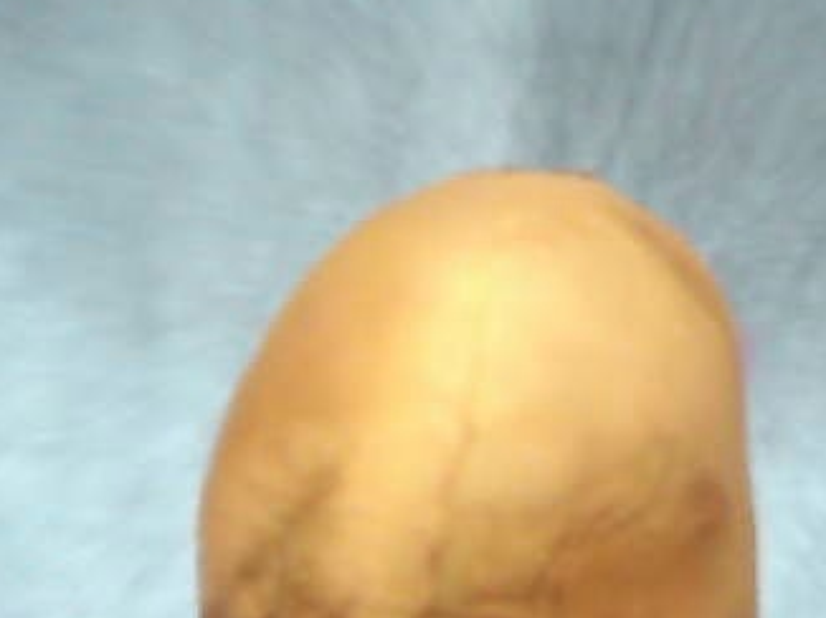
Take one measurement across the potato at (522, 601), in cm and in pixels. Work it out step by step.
True size ≈ 4.6 cm
Edges: (203, 601), (753, 601)
Apparent size = 753 − 203 = 550 px
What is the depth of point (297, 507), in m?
0.086
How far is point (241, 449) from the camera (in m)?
0.092
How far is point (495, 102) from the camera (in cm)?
19.3
